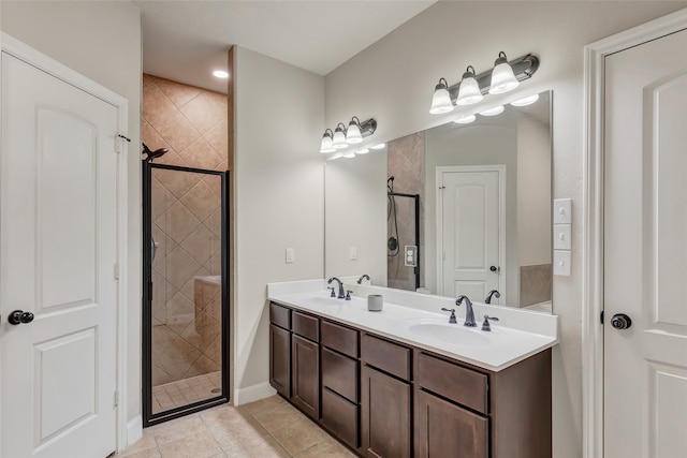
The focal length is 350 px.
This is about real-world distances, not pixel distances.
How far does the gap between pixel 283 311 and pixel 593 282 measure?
2.06 meters

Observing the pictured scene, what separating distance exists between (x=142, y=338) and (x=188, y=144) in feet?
6.49

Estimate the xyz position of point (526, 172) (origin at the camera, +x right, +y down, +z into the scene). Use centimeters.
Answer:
(98, -31, 186)

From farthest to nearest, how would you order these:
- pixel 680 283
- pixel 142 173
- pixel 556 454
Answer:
pixel 142 173, pixel 556 454, pixel 680 283

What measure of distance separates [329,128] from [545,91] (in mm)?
1981

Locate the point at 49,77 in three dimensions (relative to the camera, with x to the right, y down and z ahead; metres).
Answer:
(-1.51, -0.78, 1.79)

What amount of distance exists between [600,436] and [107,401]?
2.66 metres

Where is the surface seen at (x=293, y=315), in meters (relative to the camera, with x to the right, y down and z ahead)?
(-0.38, 0.67, 2.67)

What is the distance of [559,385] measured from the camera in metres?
1.68

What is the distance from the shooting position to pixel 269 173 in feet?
9.90

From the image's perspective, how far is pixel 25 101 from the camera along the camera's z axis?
167 centimetres

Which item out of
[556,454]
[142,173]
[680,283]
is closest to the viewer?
[680,283]

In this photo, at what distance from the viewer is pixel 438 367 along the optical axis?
1590mm

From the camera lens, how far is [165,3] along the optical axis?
231 cm

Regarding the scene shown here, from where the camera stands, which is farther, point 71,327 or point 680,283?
point 71,327

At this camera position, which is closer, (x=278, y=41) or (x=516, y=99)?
(x=516, y=99)

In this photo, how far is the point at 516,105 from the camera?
6.17 feet

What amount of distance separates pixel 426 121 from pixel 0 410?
9.03ft

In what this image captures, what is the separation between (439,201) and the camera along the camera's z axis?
2.32m

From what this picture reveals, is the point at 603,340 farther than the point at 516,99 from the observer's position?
No

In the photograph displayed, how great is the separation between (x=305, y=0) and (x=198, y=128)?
189cm

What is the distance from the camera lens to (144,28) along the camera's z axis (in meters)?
2.61

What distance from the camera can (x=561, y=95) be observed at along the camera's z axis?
5.59ft
